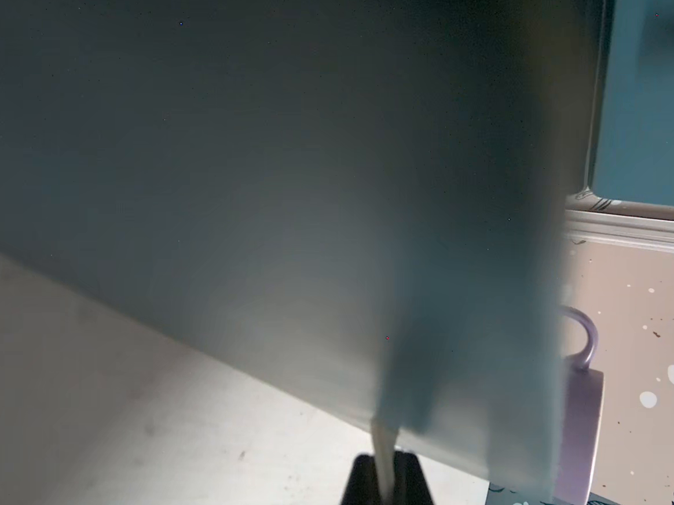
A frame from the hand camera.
| sensor-to-spot at pixel (600, 247) distance | 68.2 cm |
| proximity winner the spot at pixel (252, 464) vs the spot at pixel (162, 347) | the spot at pixel (162, 347) |
| farther target (the spot at pixel (648, 10), the spot at pixel (614, 228)) | the spot at pixel (614, 228) |
